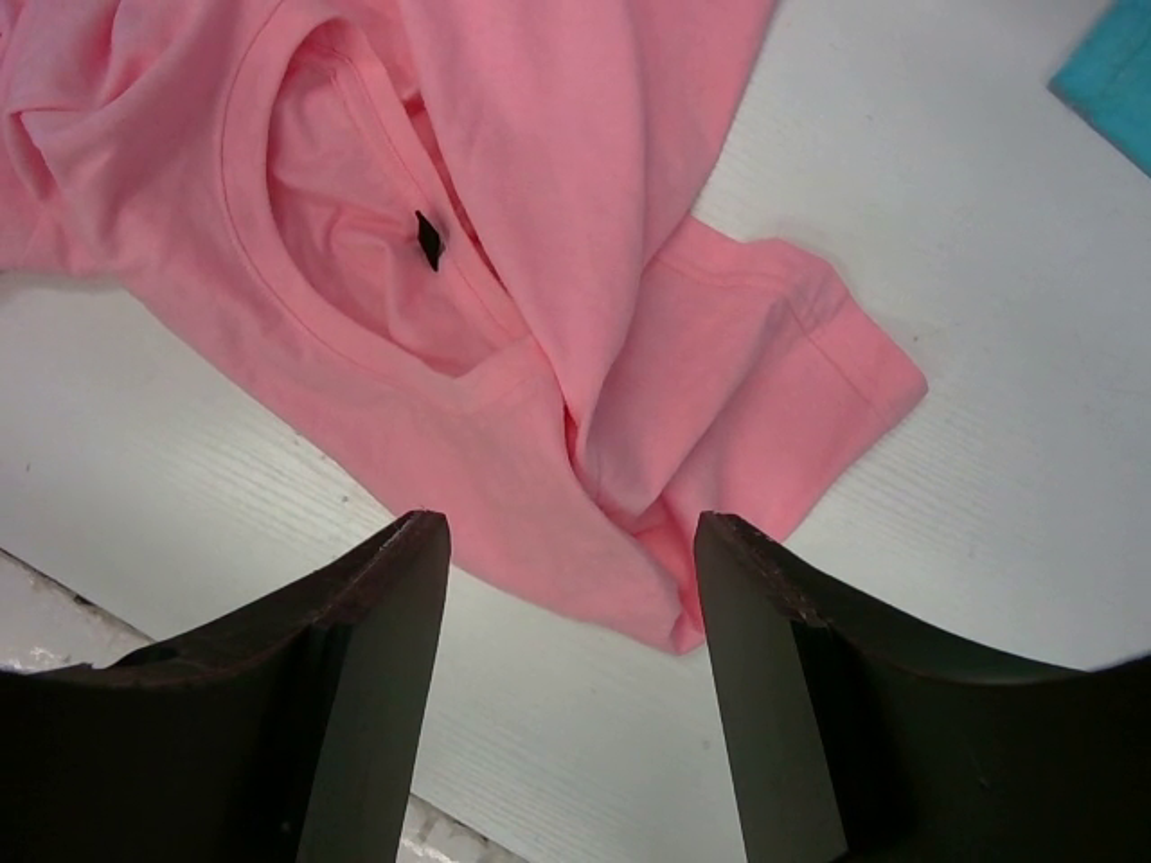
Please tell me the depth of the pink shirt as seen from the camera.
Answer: around 11.3 inches
